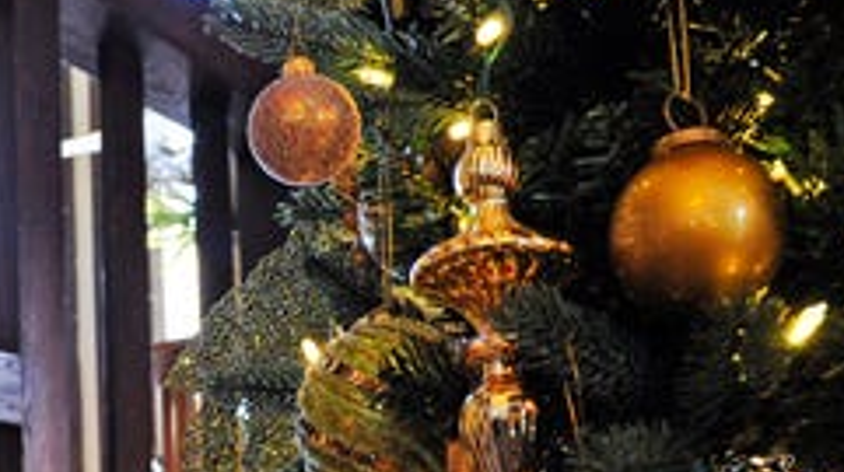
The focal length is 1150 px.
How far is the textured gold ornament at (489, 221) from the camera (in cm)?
53.3
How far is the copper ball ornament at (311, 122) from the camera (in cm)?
73.8
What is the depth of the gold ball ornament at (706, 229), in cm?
48.0
